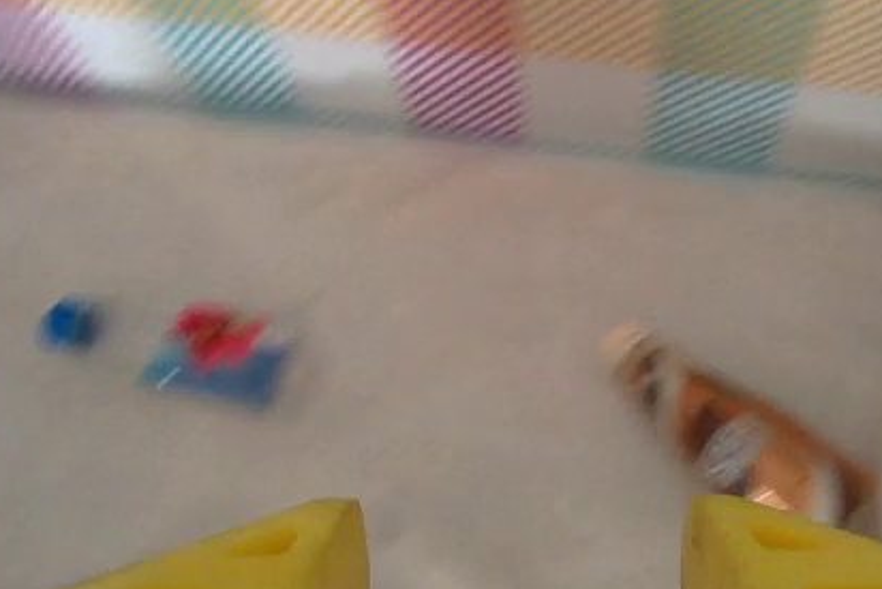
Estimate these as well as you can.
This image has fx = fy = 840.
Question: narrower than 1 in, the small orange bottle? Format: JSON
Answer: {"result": false}

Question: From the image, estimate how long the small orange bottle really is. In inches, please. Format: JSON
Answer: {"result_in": 6.2}

